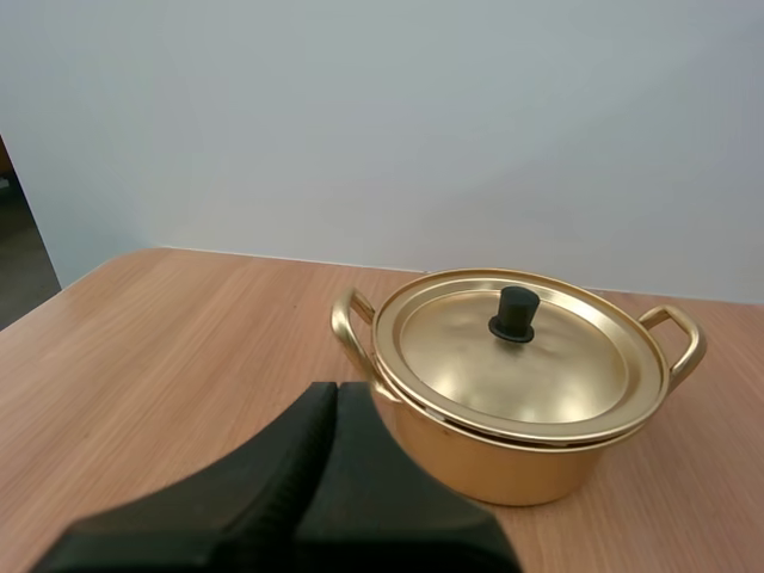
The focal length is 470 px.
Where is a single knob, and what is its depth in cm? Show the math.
Location: (513, 312)
Endpoints: (509, 340), (520, 286)
Size in the image = sqrt((520 - 509)^2 + (340 - 286)^2) = 55 px
True size: about 3.1 cm
Distance = focal length * true size / size in the image = 470 * 3.1 / 55 = 26.5 cm
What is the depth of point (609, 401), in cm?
23.2
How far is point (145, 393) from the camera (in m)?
0.32
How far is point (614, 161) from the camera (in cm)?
42.6
